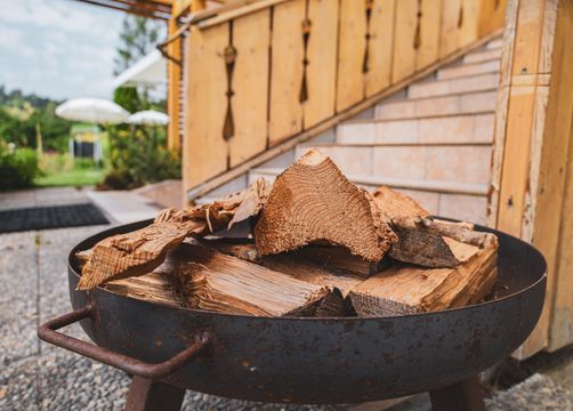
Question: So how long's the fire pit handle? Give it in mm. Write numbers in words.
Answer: one hundred seventy-nine millimetres

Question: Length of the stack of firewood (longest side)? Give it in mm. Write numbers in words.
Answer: five hundred sixty-six millimetres

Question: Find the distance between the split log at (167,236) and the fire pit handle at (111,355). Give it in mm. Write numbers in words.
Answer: one hundred sixty-one millimetres

